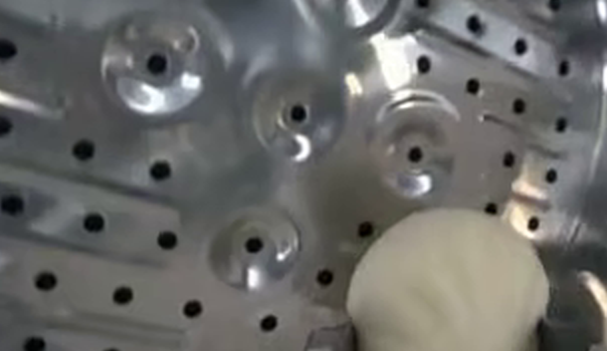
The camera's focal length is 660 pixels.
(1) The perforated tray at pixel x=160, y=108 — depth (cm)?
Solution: 23.2
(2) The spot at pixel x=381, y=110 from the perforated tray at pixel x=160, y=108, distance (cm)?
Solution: 8.0
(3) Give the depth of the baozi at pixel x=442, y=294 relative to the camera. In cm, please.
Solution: 22.6
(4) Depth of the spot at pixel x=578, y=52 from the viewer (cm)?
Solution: 27.1
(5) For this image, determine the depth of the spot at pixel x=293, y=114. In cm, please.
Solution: 24.5
